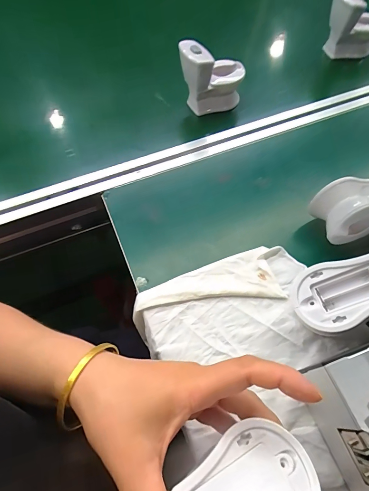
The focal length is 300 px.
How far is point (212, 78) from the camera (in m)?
0.441
